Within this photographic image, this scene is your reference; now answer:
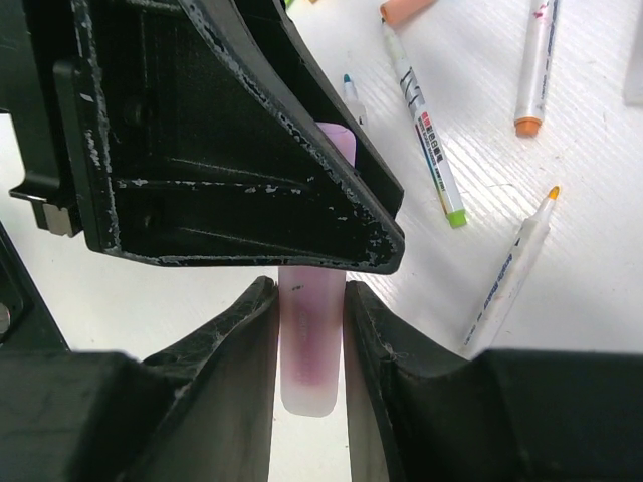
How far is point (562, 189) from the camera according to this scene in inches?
7.97

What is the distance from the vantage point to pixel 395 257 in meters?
0.114

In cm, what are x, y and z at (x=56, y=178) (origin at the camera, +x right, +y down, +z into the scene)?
(-6.5, -1.5, 9.7)

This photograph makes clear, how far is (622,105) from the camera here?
192 millimetres

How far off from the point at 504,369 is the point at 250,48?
3.32 inches

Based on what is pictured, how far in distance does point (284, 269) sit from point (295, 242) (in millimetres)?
23

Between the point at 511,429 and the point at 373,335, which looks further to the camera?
the point at 373,335

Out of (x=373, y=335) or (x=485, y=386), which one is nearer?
(x=485, y=386)

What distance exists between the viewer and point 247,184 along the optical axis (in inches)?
4.05

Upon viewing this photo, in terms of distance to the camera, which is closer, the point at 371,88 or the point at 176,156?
the point at 176,156

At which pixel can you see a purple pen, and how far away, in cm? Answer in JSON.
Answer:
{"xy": [311, 351], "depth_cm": 14.4}

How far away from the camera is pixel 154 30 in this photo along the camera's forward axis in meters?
0.087

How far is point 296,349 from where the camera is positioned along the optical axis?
14.4 centimetres

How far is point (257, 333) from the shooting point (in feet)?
0.301

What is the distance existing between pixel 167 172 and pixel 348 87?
171 mm

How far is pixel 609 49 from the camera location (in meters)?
0.194

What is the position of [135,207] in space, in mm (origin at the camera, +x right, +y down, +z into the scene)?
(-48, -8, 103)

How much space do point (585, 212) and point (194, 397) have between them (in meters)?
0.216
